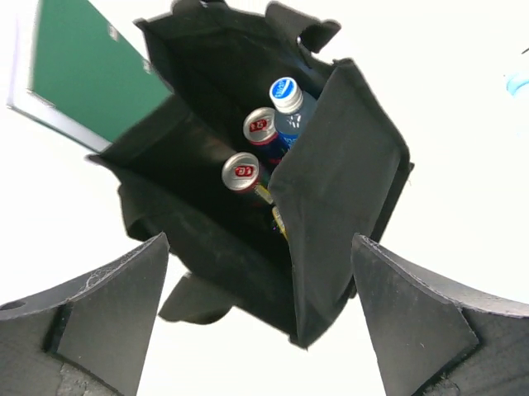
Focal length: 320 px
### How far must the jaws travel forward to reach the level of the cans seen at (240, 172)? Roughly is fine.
Around 208 mm

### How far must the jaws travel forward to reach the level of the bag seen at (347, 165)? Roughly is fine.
Around 123 mm

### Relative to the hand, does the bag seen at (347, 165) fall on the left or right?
Right

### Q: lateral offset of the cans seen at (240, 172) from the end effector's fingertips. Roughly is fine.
24 mm to the left

